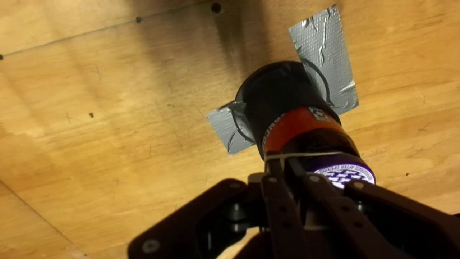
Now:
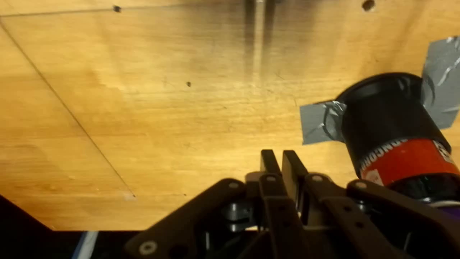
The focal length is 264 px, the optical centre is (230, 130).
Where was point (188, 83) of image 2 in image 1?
[91, 114]
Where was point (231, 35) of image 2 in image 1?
[110, 59]
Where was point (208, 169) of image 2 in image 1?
[150, 204]
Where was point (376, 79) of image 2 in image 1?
[260, 72]
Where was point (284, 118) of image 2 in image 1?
[197, 130]
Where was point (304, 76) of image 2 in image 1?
[195, 84]
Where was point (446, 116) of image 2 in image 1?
[346, 94]
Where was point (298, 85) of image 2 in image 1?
[194, 94]
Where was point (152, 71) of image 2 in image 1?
[52, 109]
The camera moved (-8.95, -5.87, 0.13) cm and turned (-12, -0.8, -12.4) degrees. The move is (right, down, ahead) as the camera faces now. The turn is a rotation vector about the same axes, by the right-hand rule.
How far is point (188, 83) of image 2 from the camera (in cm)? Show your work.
Match in image 1: (91, 114)
Lens distortion: small
Corrected for the turn = (91, 114) rotated by (12, 0.8, 12.4) degrees = (102, 27)
Shift in x = 102 - 188 = -86 px
Pixels from centre = 102 - 230 = -128 px
Depth = (focal length * move right - pixels from centre * move ahead) / shift = (264 * (-8.95) - (-128) * 0.13) / (-86) = (-2362.8 - (-16.64)) / (-86) = -2346.16 / (-86) = 27.3 cm
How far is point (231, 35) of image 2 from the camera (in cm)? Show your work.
Match in image 1: (110, 59)
Lens distortion: small
Corrected for the turn = (110, 59) rotated by (12, 0.8, 12.4) degrees = (129, -31)
Shift in x = 129 - 231 = -102 px
Pixels from centre = 129 - 230 = -101 px
Depth = (focal length * move right - pixels from centre * move ahead) / shift = (264 * (-8.95) - (-101) * 0.13) / (-102) = (-2362.8 - (-13.13)) / (-102) = -2349.67 / (-102) = 23.0 cm
